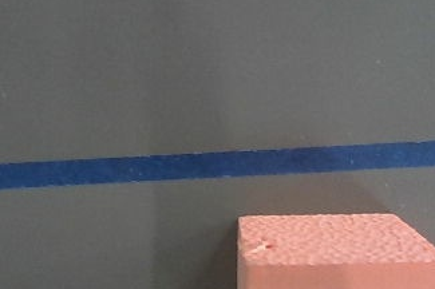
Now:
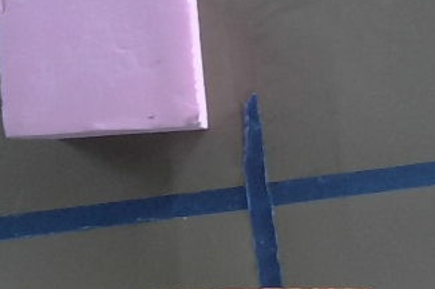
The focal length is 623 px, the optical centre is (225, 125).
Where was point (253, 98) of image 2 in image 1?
out of view
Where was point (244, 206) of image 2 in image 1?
out of view
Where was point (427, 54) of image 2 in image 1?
out of view
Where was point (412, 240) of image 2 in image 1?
out of view
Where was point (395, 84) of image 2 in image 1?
out of view
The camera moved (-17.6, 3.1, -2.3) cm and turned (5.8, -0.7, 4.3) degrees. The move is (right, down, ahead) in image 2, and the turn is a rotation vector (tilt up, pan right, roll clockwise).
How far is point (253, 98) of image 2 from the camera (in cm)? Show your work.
Same point in image 1: out of view, so can't triangulate
Depth by eye ≈ 25.5 cm
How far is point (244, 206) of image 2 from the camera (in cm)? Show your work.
Same point in image 1: out of view, so can't triangulate
Depth by eye ≈ 25.2 cm
